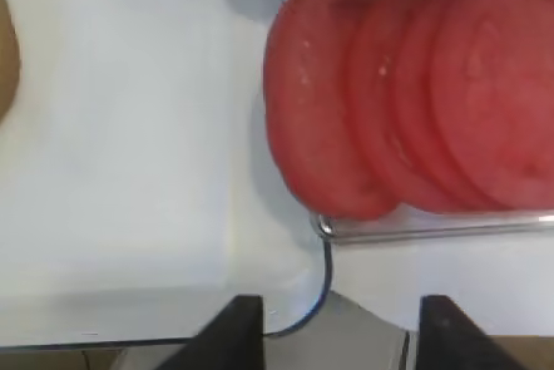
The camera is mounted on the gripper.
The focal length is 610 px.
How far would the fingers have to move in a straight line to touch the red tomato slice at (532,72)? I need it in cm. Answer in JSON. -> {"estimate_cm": 12.3}
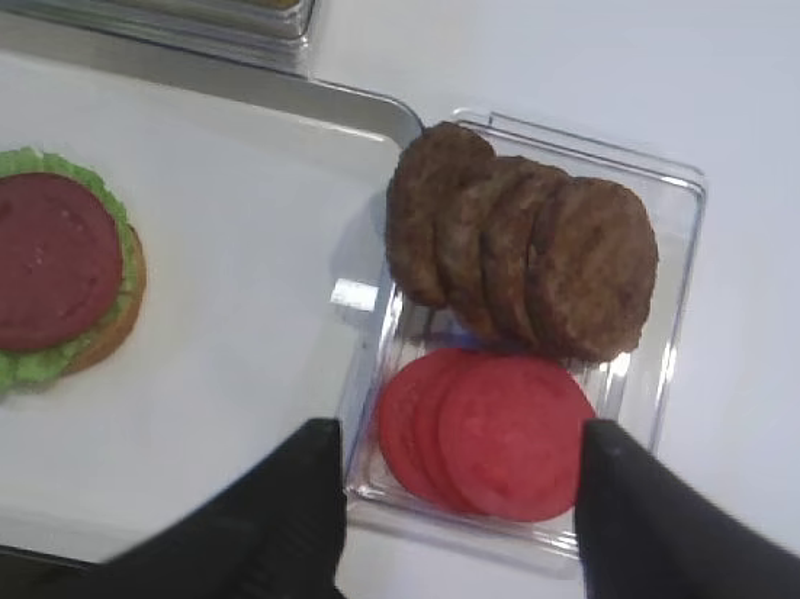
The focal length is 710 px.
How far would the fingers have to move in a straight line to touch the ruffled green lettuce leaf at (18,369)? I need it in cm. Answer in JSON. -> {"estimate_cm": 28.4}
